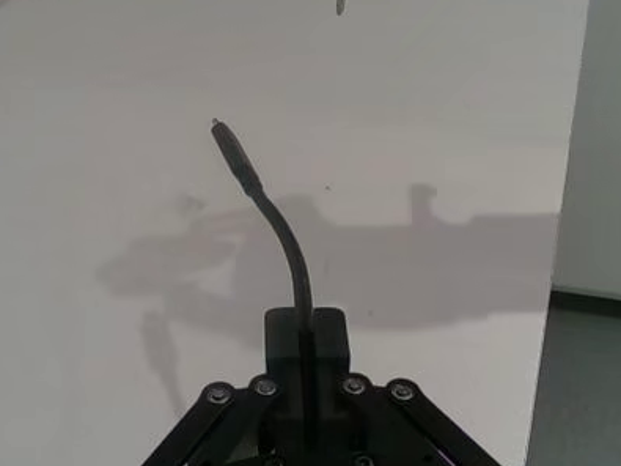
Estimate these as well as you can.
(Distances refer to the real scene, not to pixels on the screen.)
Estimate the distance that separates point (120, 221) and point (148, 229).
0.020 m.
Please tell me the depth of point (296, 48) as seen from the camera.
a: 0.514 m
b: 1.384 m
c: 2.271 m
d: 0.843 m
a
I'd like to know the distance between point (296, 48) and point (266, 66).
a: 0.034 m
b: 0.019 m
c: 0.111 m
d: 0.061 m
a
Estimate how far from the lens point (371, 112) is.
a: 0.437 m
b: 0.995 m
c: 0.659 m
a
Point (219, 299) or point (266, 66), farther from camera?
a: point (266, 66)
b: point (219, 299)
a
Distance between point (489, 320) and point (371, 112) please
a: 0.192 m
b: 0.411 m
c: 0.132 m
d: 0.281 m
a
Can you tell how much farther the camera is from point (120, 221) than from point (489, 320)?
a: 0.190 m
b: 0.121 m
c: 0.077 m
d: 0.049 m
c
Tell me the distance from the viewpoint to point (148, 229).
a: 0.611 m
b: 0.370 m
b
